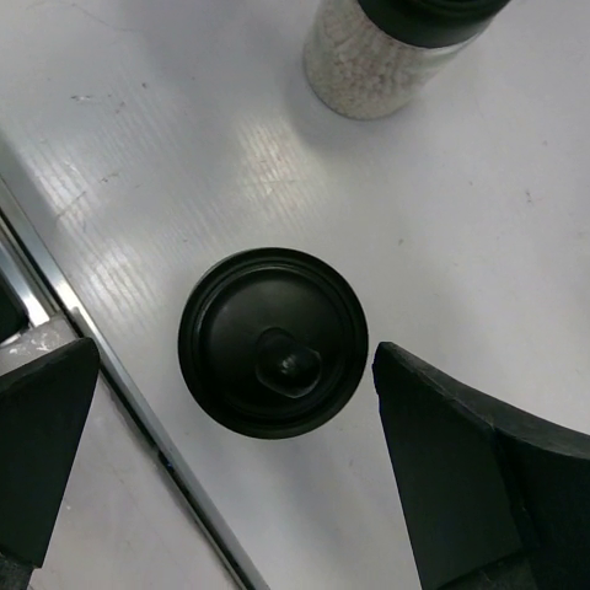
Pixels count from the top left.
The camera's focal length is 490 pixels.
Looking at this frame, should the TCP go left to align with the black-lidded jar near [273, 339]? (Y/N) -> N.
